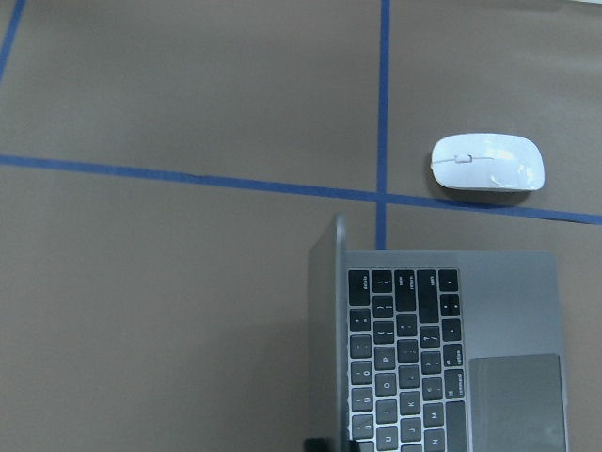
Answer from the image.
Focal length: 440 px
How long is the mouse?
~0.109 m

